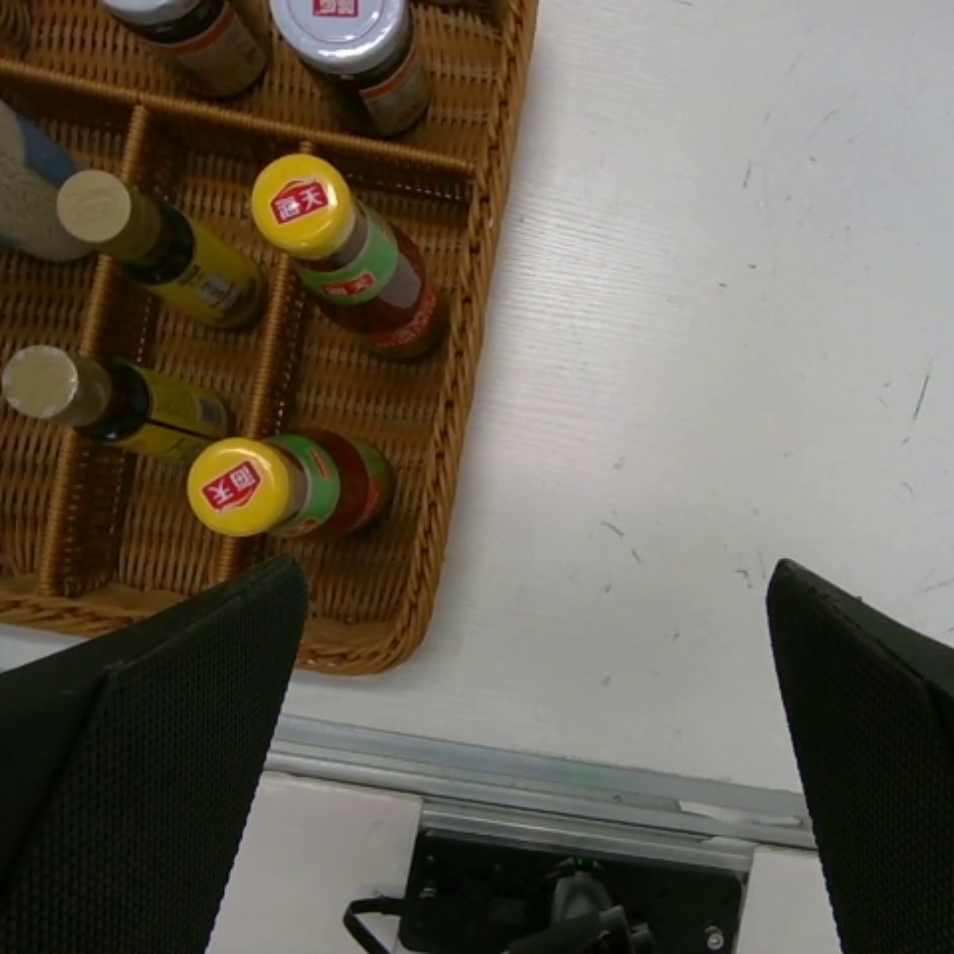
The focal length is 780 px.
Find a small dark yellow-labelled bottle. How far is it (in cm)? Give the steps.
Pixel: (158, 243)
Opposite edges: (139, 283), (184, 215)
Apparent size = √((184 − 139)² + (283 − 215)²) = 82 px
Actual size ≈ 3.5 cm
Distance = focal length × actual size / apparent size = 780 × 3.5 / 82 = 33.3 cm
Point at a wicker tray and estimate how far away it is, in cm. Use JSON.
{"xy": [70, 535], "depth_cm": 39.6}
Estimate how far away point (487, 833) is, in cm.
46.3
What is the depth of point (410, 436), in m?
0.45
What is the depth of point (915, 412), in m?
0.48
